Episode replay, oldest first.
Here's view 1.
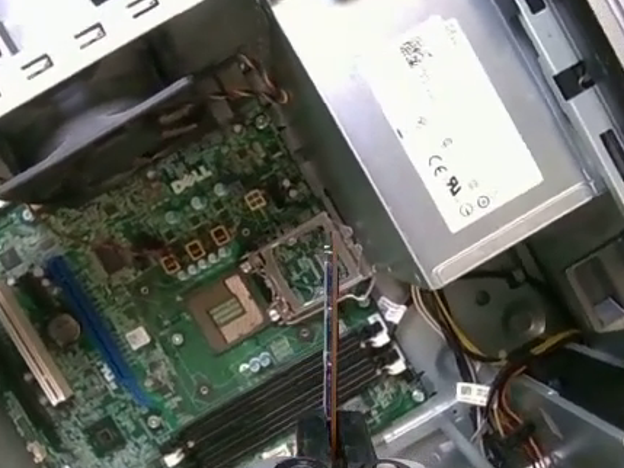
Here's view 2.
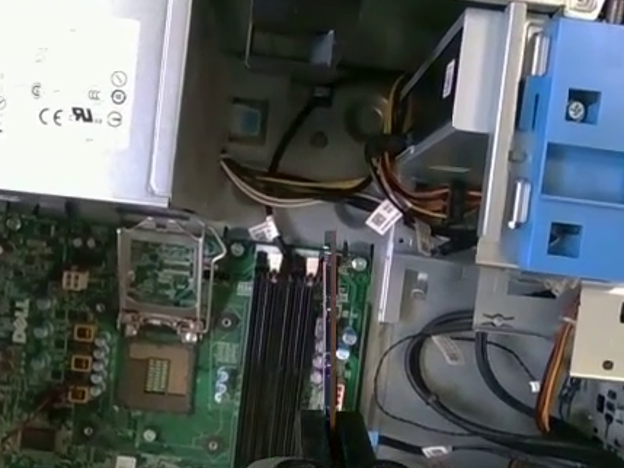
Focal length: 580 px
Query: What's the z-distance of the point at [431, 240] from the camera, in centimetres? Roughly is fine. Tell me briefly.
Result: Roughly 32 cm.
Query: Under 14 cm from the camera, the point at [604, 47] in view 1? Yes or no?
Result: no
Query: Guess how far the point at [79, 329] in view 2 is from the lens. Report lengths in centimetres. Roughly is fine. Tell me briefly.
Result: Depth: 32 cm.
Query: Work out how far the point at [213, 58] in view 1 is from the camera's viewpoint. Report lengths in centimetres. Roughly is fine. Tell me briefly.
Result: Looks like 29 cm.
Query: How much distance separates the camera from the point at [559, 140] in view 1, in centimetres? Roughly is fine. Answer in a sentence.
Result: I'd estimate 23 cm.
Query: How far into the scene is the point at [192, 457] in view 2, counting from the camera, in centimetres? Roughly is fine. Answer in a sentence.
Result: The camera is 33 cm from the point at [192, 457] in view 2.
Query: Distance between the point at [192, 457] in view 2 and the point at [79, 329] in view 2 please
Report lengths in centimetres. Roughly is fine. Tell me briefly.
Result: 10 cm
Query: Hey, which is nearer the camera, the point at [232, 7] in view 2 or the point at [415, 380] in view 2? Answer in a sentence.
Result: I'd say the point at [232, 7] in view 2.
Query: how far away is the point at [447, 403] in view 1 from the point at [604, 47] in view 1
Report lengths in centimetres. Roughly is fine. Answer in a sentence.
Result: It's about 24 cm.
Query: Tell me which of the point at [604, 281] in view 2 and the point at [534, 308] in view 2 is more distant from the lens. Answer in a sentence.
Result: It's the point at [534, 308] in view 2.
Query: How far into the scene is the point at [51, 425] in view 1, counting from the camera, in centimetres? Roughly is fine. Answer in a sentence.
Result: That's 36 cm.
